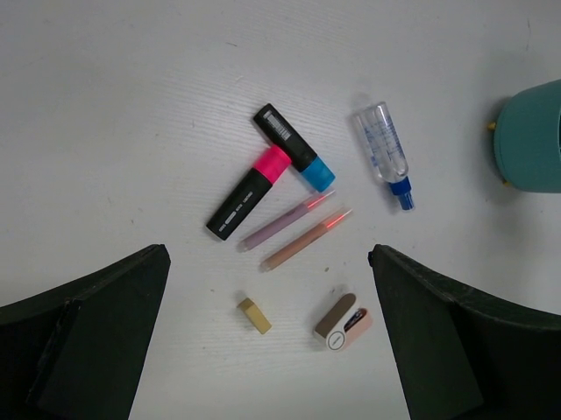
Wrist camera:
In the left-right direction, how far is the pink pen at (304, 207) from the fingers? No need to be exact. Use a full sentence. Seen from the wrist camera, the pink pen at (304, 207) is offset from the fingertips by 0.03 meters right.
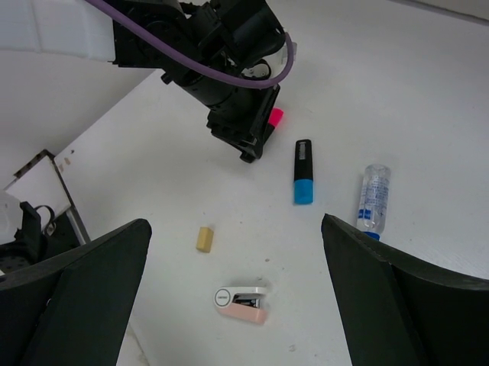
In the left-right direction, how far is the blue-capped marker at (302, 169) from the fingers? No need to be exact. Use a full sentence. Seen from the wrist camera, the blue-capped marker at (302, 169) is offset from the fingertips by 0.09 meters right.
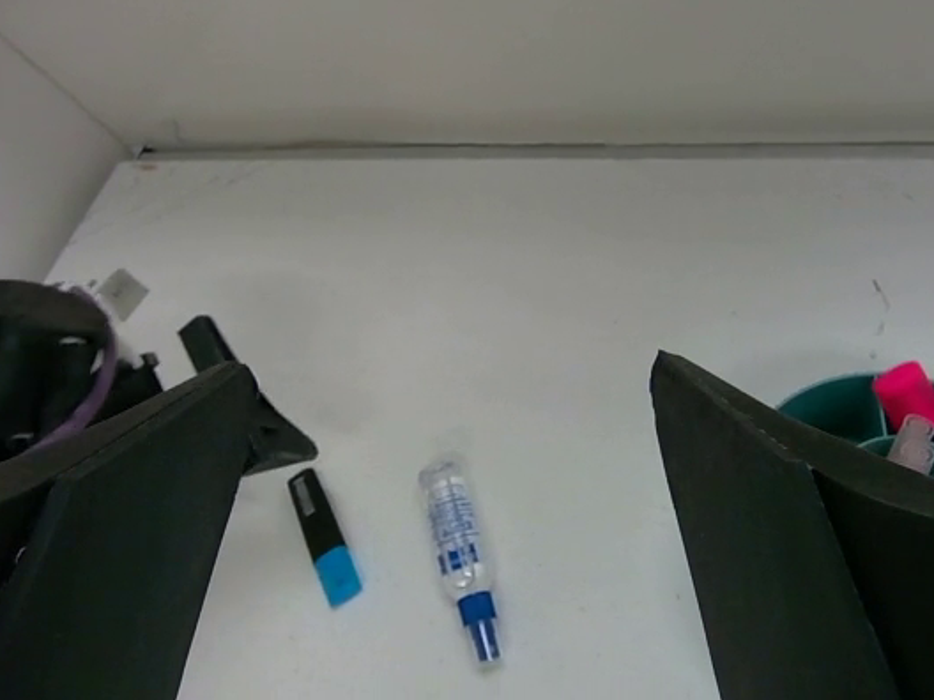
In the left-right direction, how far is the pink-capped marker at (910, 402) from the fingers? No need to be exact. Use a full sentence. Seen from the wrist camera, the pink-capped marker at (910, 402) is offset from the fingertips by 0.22 meters right.
